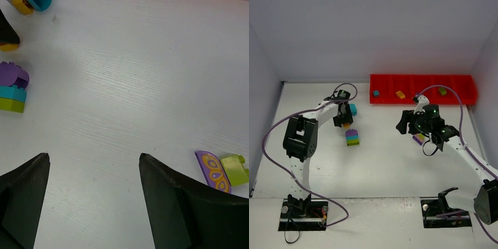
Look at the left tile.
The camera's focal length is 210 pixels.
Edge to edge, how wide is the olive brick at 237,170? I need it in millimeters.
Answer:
19
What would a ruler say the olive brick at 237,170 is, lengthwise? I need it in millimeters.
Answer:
32
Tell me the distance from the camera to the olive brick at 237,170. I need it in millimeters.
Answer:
228
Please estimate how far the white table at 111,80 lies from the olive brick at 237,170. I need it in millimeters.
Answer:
196
